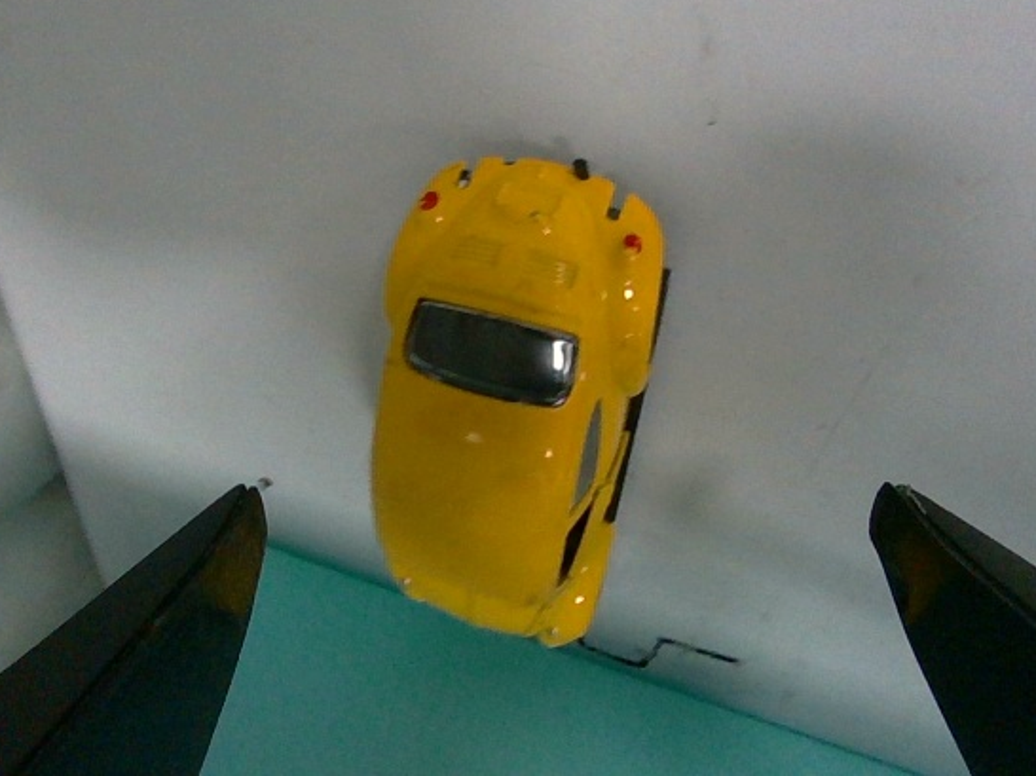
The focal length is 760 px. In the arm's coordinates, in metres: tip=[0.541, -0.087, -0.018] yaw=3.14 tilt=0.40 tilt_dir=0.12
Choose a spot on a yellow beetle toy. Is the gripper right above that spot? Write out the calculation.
Yellow beetle toy: pixel (513, 395)
Going straight down, the gripper lands at: (569, 461)
Offset right in the image ≈ -0.009 m
Offset up in the image ≈ 0.009 m
Image right, in the arm's axes = (cos(yaw), sin(yaw)) = (cos(3.14), sin(3.14)) = (-1.000, 0.002)
Image up, in the arm's axes = (-sin(yaw), cos(yaw)) = (-0.002, -1.000)
Move = offset right × image right + offset up × image up = -0.009 × (-1.000, 0.002) + 0.009 × (-0.002, -1.000) = (0.009, -0.009) m
Goal = tip + move = (0.541, -0.087) + (0.009, -0.009) = (0.550, -0.096) m
Length of the move = √(0.009² + (-0.009)²) = 0.013 m
Lined up (within 0.02 m)? 0.013 < 0.02, so yes
